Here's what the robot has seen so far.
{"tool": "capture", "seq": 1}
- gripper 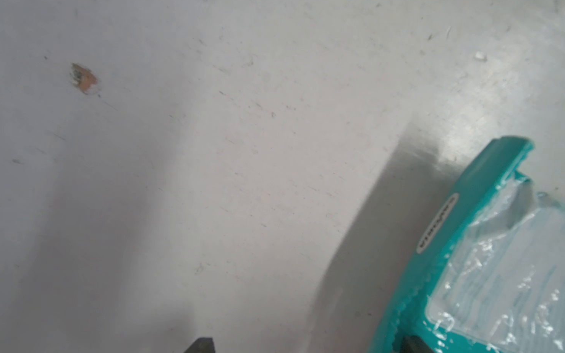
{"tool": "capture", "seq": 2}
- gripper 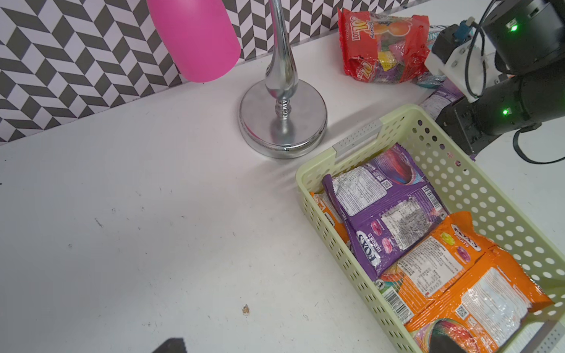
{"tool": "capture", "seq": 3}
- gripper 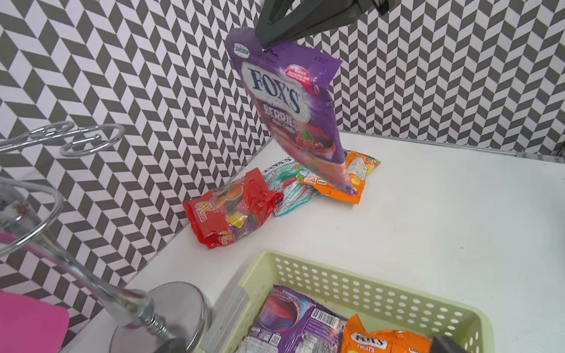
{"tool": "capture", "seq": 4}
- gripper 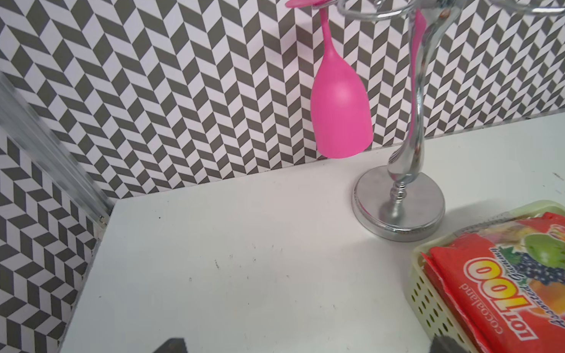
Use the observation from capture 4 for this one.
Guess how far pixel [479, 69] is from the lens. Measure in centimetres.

47 cm

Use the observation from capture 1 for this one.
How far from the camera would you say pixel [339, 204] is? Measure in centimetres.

10 cm

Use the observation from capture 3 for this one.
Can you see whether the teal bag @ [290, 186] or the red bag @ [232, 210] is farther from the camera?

the teal bag

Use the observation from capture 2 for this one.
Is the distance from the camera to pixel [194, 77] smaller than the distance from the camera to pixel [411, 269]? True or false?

false

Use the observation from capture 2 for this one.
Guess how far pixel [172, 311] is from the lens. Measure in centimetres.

32 cm

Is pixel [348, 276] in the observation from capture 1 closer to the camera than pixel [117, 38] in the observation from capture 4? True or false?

true

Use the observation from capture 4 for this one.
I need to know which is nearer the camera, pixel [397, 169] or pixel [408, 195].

pixel [397, 169]

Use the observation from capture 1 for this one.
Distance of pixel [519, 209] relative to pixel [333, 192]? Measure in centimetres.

6 cm

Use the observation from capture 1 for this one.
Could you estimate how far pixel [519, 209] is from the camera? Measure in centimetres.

8 cm

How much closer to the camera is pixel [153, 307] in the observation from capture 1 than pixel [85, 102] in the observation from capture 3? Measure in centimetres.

30 cm

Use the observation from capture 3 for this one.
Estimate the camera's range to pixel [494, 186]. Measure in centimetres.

48 cm

